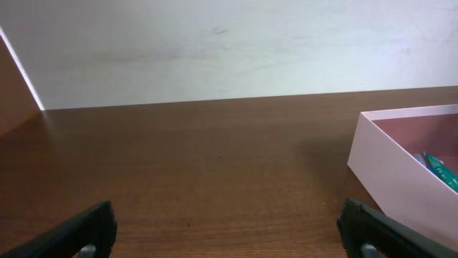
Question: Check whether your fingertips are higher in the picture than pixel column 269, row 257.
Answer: Yes.

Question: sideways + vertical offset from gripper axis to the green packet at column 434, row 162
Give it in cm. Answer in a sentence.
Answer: The gripper should go 29.6 centimetres right and 11.6 centimetres down.

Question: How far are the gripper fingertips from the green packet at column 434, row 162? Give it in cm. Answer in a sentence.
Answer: It's 37.9 centimetres.

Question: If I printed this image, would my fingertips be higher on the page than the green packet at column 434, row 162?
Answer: No.

